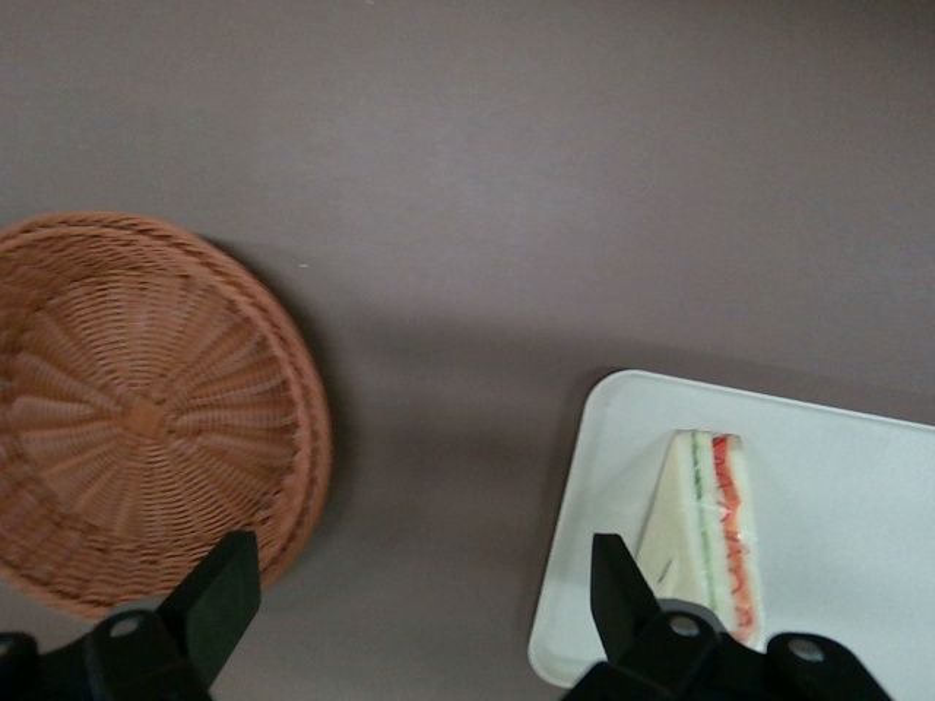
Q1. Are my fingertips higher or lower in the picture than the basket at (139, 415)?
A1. lower

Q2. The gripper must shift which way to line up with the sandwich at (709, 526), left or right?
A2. right

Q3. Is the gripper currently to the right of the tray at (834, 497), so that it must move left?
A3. no

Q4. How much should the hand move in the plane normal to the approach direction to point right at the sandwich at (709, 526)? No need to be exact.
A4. 17 centimeters right and 9 centimeters down

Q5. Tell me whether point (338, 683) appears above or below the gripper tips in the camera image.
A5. below

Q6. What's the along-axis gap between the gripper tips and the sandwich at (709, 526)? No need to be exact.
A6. 20 centimeters

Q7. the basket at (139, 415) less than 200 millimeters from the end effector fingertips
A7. no

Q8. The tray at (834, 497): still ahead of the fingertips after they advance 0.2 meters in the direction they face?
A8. yes

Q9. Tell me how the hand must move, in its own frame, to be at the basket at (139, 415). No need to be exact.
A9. 23 centimeters left, 3 centimeters down and 25 centimeters forward

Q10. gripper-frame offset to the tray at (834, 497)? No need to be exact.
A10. 29 centimeters right, 10 centimeters down and 25 centimeters forward

